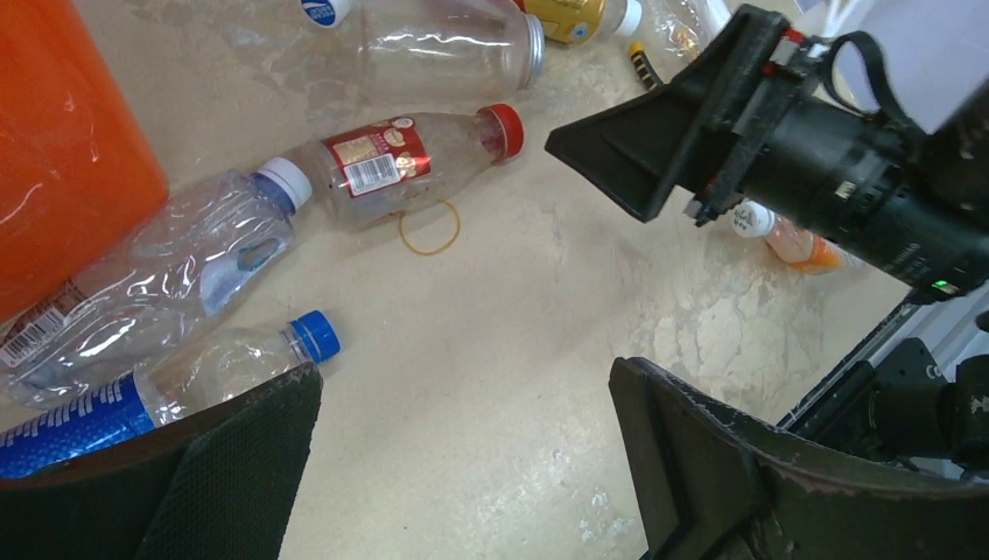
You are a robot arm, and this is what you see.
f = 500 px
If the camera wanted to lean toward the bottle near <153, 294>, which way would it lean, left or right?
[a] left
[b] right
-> a
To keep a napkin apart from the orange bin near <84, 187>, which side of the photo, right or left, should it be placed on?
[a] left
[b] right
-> b
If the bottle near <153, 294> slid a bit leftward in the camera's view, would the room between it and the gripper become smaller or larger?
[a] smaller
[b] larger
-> b
